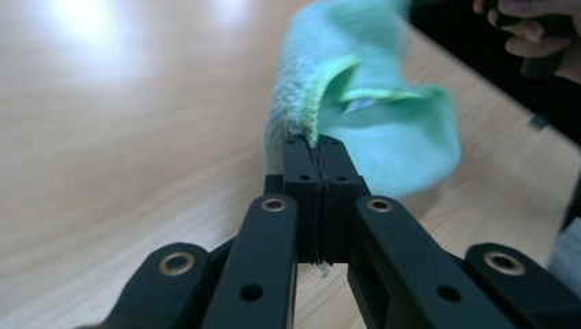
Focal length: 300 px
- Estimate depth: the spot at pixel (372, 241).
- 66 mm.
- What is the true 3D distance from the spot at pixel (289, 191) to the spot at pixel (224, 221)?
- 127 mm.
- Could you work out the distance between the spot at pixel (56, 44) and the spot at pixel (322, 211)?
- 300 mm.
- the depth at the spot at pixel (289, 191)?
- 86 mm.
